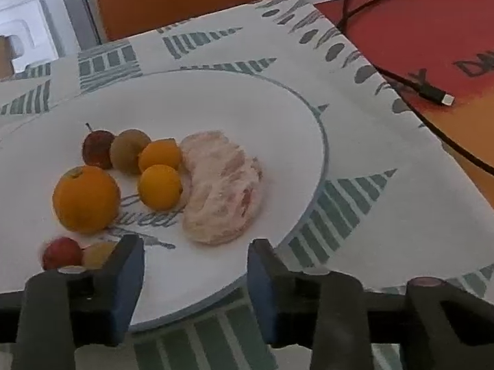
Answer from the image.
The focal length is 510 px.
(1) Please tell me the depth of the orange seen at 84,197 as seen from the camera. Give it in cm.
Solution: 27.2 centimeters
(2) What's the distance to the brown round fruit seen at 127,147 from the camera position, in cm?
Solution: 31.2 centimeters
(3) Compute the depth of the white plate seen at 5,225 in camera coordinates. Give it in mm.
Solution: 281 millimeters
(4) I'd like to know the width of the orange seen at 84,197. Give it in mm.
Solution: 38 millimeters
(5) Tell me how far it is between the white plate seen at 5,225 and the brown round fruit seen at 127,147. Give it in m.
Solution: 0.088 meters
